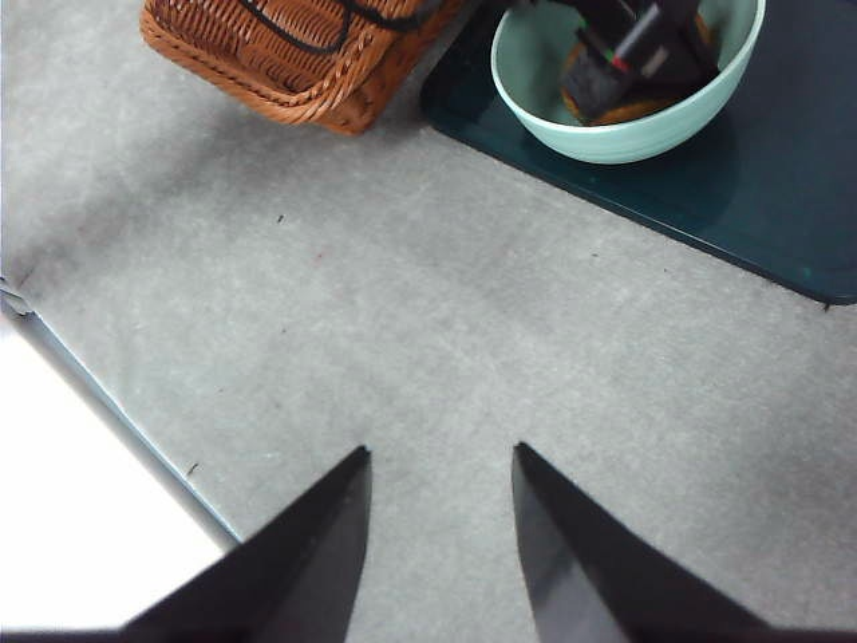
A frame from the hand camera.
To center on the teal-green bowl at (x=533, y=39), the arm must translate right.
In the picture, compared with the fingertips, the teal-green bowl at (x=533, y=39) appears higher.
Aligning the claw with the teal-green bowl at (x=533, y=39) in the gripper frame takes 5 centimetres to the right and 9 centimetres up.
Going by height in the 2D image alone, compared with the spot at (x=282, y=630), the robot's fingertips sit higher.
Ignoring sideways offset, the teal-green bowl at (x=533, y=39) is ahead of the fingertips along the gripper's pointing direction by 23 centimetres.
